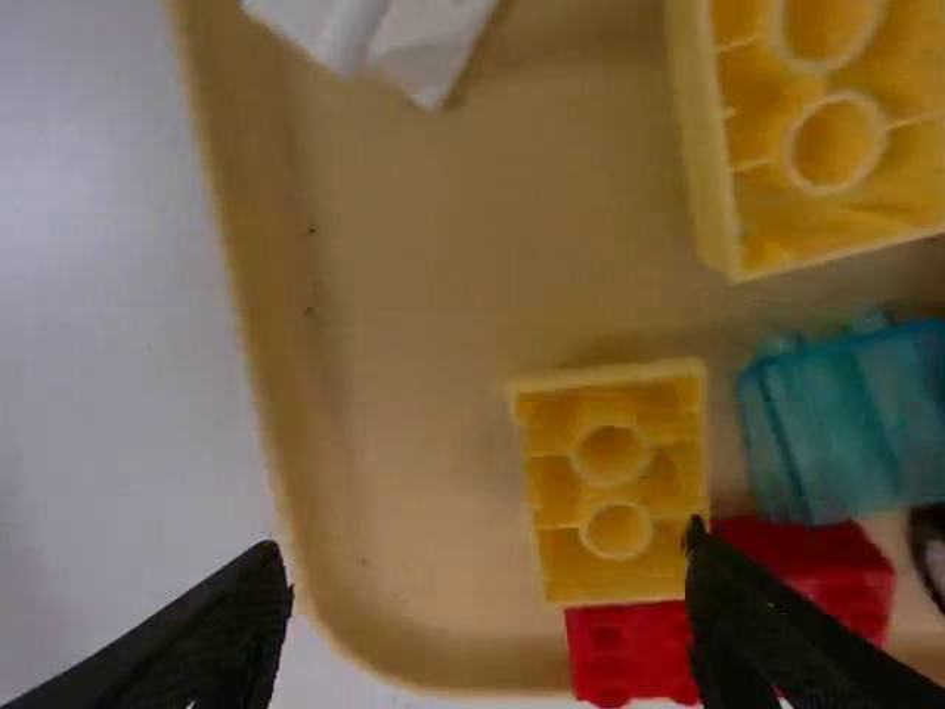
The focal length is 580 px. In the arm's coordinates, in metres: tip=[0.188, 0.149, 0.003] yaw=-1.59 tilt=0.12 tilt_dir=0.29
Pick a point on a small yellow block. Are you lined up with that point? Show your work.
Small yellow block: at (619, 489)
Where the gripper would land: (493, 462)
Error right in the picture ~ 0.024 m
Error up in the picture ~ 0.006 m (measured parallel to the ground, though from here the point appears below the landing spot)
Picture right, in the arm's axes = (cos(yaw), sin(yaw)) = (cos(-1.59), sin(-1.59)) = (-0.019, -1.000)
Picture up, in the arm's axes = (-sin(yaw), cos(yaw)) = (1.000, -0.019)
Move = error right * picture right + error up * picture up = 0.024 * (-0.019, -1.000) + 0.006 * (1.000, -0.019) = (0.006, -0.024) m
Goal = tip + move = (0.188, 0.149) + (0.006, -0.024) = (0.194, 0.125) m
Distance to move = sqrt(0.006**2 + (-0.024)**2) = 0.025 m
Lined up (within 0.02 m)? 0.025 >= 0.02, so no
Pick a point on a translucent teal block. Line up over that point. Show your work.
Translucent teal block: at (842, 421)
Where the gripper would land: (493, 462)
Error right in the picture ~ 0.065 m
Error up in the picture ~ 0.018 m
Picture right, in the arm's axes = (cos(yaw), sin(yaw)) = (cos(-1.59), sin(-1.59)) = (-0.019, -1.000)
Picture up, in the arm's axes = (-sin(yaw), cos(yaw)) = (1.000, -0.019)
Move = error right * picture right + error up * picture up = 0.065 * (-0.019, -1.000) + 0.018 * (1.000, -0.019) = (0.017, -0.065) m
Goal = tip + move = (0.188, 0.149) + (0.017, -0.065) = (0.205, 0.084) m
Distance to move = sqrt(0.017**2 + (-0.065)**2) = 0.067 m
Lined up to begin with (within 0.02 m)? 0.067 >= 0.02, so no
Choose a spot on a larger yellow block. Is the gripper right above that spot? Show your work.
Larger yellow block: at (827, 141)
Where the gripper would land: (493, 462)
Error right in the picture ~ 0.048 m
Error up in the picture ~ 0.066 m
Picture right, in the arm's axes = (cos(yaw), sin(yaw)) = (cos(-1.59), sin(-1.59)) = (-0.019, -1.000)
Picture up, in the arm's axes = (-sin(yaw), cos(yaw)) = (1.000, -0.019)
Move = error right * picture right + error up * picture up = 0.048 * (-0.019, -1.000) + 0.066 * (1.000, -0.019) = (0.065, -0.049) m
Goal = tip + move = (0.188, 0.149) + (0.065, -0.049) = (0.253, 0.100) m
Distance to move = sqrt(0.065**2 + (-0.049)**2) = 0.081 m
Lined up (within 0.02 m)? 0.081 >= 0.02, so no
